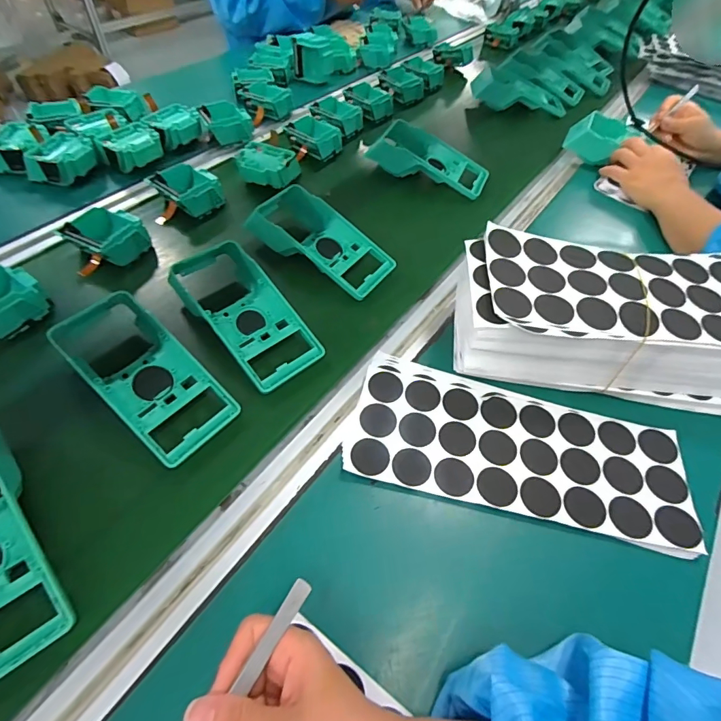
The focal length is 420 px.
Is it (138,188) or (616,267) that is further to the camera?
(138,188)

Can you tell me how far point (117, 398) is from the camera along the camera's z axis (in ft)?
1.226

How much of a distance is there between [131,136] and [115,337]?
0.350 metres

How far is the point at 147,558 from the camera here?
32.5 cm

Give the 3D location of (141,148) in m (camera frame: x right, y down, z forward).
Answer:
(-0.316, -0.305, 0.602)

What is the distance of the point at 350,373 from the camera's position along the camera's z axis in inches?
17.03

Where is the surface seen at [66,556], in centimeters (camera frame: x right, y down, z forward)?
(-21.6, 14.4, 30.8)

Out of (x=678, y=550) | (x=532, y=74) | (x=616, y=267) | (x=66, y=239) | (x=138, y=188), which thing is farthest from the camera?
(x=532, y=74)

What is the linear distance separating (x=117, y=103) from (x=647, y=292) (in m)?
0.800

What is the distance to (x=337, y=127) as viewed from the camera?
2.318 feet

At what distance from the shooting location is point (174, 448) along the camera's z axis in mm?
367

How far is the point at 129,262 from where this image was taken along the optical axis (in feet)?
1.686

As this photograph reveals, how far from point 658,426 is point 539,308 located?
0.179 m

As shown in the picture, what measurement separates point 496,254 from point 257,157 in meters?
0.407

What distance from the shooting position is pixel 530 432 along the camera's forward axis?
398 millimetres

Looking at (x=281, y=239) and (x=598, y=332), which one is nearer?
(x=598, y=332)

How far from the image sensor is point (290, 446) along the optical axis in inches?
15.08

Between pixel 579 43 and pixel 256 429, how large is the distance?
121.6 centimetres

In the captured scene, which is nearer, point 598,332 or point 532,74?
point 598,332

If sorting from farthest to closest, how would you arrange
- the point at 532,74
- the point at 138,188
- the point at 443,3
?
the point at 443,3 > the point at 532,74 > the point at 138,188

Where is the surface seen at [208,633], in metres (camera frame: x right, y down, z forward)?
(-0.106, 0.191, 0.292)

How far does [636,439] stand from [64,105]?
90.3 cm

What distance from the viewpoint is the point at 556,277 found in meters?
0.392
